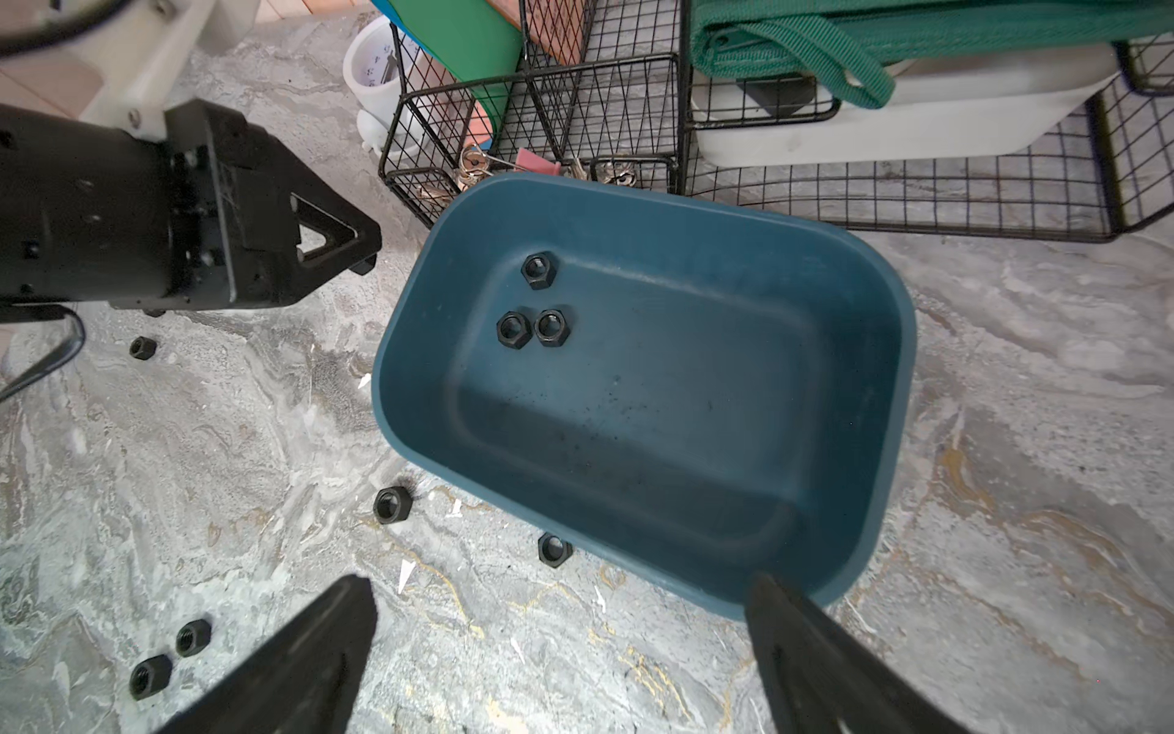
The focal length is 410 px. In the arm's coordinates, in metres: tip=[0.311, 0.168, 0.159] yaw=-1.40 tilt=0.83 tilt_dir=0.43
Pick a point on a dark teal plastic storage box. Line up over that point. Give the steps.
Dark teal plastic storage box: pixel (698, 414)
Going straight down, the gripper lands at: (621, 561)
Error right in the picture ≈ 0.038 m
Error up in the picture ≈ 0.069 m
Picture right, in the arm's axes = (cos(yaw), sin(yaw)) = (cos(-1.40), sin(-1.40)) = (0.170, -0.985)
Picture up, in the arm's axes = (-sin(yaw), cos(yaw)) = (0.985, 0.170)
Move = error right * picture right + error up * picture up = 0.038 * (0.170, -0.985) + 0.069 * (0.985, 0.170) = (0.074, -0.026) m
Target = tip + move = (0.311, 0.168) + (0.074, -0.026) = (0.385, 0.142) m
Distance to move = sqrt(0.074^2 + (-0.026)^2) = 0.078 m
Lined up before the move (within 0.02 m)? 0.078 >= 0.02, so no
